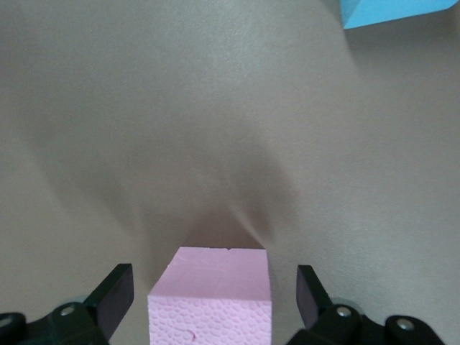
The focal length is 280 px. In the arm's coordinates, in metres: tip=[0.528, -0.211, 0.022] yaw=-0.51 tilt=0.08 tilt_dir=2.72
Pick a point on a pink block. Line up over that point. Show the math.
Pink block: at (210, 298)
Going straight down, the gripper lands at: (214, 280)
Error right in the image: about 0.002 m
Error up in the image: about 0.005 m (as if seen from straight overhead; perspective puts the point's pixel below the landing spot)
Image right, in the arm's axes = (cos(yaw), sin(yaw)) = (cos(-0.51), sin(-0.51)) = (0.873, -0.488)
Image up, in the arm's axes = (-sin(yaw), cos(yaw)) = (0.488, 0.873)
Move = error right * image right + error up * image up = 0.002 * (0.873, -0.488) + 0.005 * (0.488, 0.873) = (0.004, 0.003) m
Target = tip + move = (0.528, -0.211) + (0.004, 0.003) = (0.532, -0.208) m
Distance to move = sqrt(0.004^2 + 0.003^2) = 0.005 m
Lined up before the move (within 0.02 m)? 0.005 < 0.02, so yes
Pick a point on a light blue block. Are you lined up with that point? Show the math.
Light blue block: at (358, 12)
Going straight down, the gripper lands at: (214, 280)
Error right in the image: about 0.081 m
Error up in the image: about 0.148 m
Image right, in the arm's axes = (cos(yaw), sin(yaw)) = (cos(-0.51), sin(-0.51)) = (0.873, -0.488)
Image up, in the arm's axes = (-sin(yaw), cos(yaw)) = (0.488, 0.873)
Move = error right * image right + error up * image up = 0.081 * (0.873, -0.488) + 0.148 * (0.488, 0.873) = (0.143, 0.090) m
Target = tip + move = (0.528, -0.211) + (0.143, 0.090) = (0.671, -0.121) m
Distance to move = sqrt(0.143^2 + 0.090^2) = 0.169 m
Lined up (within 0.02 m)? 0.169 >= 0.02, so no
